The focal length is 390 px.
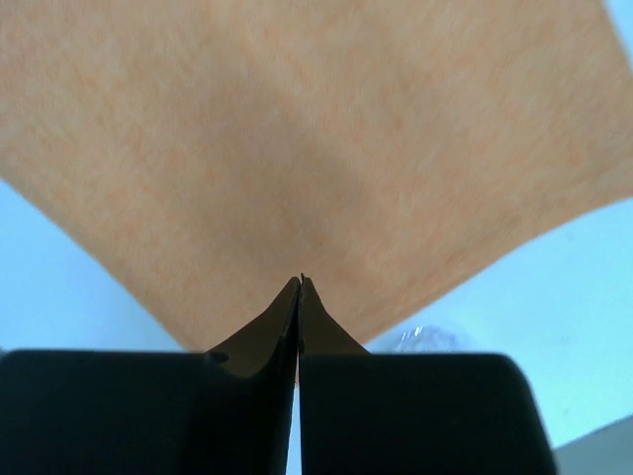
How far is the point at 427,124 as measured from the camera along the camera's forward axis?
0.26 meters

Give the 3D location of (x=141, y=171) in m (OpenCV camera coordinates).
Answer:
(-0.125, -0.051, 0.275)

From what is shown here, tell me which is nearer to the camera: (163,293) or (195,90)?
(195,90)

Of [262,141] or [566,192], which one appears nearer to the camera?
[262,141]

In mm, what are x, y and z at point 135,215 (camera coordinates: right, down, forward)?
(-135, -21, 287)

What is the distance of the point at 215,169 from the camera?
0.907ft

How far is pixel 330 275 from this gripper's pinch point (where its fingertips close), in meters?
0.16

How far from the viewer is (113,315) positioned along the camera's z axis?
0.34m

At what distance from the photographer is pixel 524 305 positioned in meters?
0.34

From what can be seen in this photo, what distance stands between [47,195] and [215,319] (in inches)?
6.11

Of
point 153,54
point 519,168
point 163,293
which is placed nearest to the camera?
point 153,54

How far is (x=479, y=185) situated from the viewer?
0.28 meters

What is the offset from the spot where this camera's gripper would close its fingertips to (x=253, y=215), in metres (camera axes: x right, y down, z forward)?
(-0.041, -0.038, 0.141)

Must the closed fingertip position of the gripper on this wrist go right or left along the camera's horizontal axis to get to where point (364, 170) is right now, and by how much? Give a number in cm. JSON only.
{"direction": "right", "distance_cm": 4.0}

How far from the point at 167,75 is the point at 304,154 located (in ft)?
0.33

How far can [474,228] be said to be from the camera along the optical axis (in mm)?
293

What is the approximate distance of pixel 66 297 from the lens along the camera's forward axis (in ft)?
1.08

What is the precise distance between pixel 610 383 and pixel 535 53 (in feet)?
1.11

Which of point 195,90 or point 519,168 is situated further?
point 519,168

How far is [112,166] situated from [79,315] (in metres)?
0.15

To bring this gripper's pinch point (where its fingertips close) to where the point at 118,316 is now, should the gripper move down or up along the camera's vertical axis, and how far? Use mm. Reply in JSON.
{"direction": "down", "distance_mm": 48}

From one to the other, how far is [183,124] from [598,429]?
0.52 m

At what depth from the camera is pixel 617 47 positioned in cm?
23.5

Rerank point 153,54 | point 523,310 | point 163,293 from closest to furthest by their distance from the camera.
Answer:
point 153,54
point 163,293
point 523,310

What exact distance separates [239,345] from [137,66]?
0.23 meters

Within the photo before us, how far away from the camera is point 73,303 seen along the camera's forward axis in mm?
333

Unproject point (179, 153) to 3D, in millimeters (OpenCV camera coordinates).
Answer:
(-96, -63, 271)
